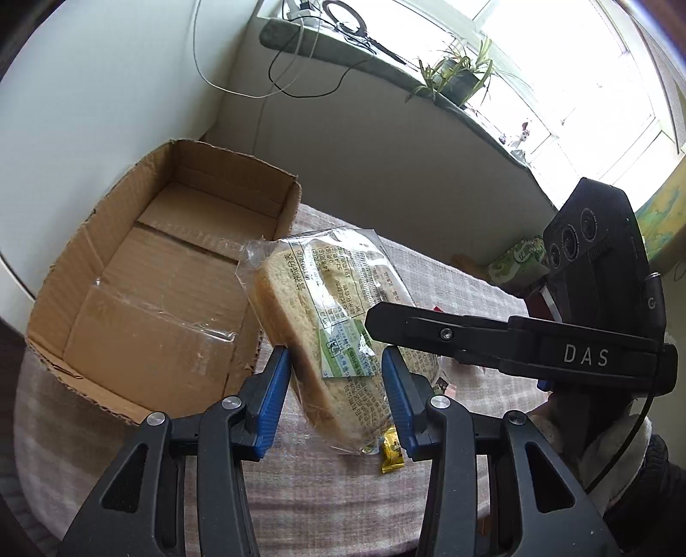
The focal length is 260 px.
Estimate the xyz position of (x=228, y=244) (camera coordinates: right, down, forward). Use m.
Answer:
(-0.114, -0.042, 0.258)

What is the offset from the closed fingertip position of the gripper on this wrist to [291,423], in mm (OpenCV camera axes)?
(-39, 84, 71)

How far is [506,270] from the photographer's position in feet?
2.987

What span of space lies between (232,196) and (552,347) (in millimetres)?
317

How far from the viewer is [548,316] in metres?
0.788

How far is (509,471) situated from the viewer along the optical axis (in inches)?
1.84

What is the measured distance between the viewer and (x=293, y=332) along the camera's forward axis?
0.382ft

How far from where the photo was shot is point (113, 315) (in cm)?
16.8

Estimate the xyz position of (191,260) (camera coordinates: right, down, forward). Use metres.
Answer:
(-0.143, -0.024, 0.231)

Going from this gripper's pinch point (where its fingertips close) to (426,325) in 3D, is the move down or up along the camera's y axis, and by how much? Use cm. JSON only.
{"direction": "up", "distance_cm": 1.8}

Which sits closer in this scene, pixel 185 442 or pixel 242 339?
pixel 185 442

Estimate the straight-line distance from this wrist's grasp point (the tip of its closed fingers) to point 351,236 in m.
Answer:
0.067

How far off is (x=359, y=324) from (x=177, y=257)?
0.649ft

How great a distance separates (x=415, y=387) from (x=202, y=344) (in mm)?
181

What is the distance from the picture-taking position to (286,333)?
4.66 inches

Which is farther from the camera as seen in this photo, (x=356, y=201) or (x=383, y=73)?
(x=356, y=201)

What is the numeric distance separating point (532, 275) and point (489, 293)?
0.652 meters

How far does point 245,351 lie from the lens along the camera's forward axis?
0.184m

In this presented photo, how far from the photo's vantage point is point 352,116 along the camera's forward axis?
0.553 meters

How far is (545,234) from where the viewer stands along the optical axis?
0.150m

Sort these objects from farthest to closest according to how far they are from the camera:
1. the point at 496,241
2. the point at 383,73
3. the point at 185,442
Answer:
the point at 496,241, the point at 383,73, the point at 185,442

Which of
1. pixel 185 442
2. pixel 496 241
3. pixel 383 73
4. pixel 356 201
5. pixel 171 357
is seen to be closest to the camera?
pixel 185 442

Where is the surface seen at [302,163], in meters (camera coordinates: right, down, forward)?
(-0.097, -0.333, 0.660)

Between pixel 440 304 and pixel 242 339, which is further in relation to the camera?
pixel 440 304

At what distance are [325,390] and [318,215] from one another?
0.899 feet

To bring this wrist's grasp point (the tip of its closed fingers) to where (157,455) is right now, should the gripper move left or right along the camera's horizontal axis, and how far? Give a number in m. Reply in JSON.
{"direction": "left", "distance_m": 0.049}

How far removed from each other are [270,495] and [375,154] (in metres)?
0.726
